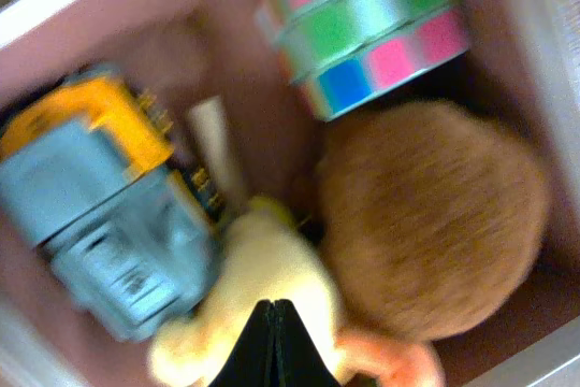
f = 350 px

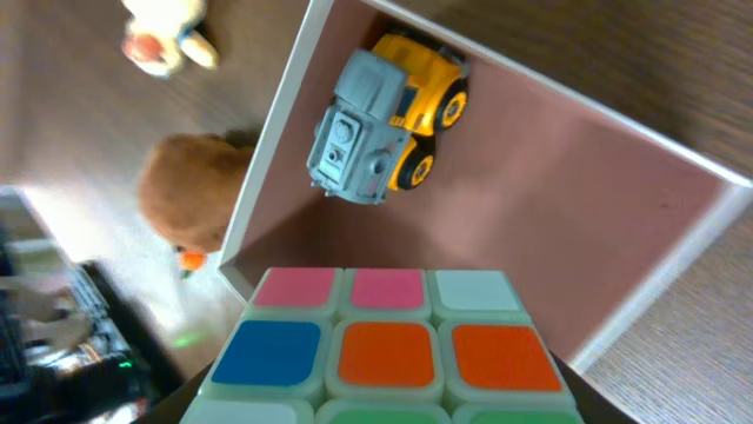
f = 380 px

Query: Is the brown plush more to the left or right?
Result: left
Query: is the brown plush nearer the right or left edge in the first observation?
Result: right
